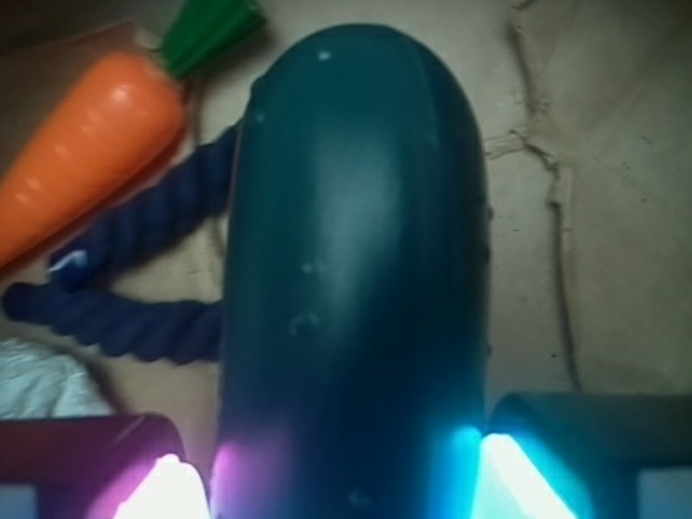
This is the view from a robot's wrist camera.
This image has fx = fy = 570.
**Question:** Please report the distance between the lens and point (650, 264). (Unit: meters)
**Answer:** About 0.170 meters

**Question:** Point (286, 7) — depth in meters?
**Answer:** About 0.173 meters

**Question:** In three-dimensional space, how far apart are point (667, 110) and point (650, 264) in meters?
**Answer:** About 0.046 meters

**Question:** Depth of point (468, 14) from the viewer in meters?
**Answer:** About 0.169 meters

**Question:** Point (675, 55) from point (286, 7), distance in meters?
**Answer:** About 0.117 meters

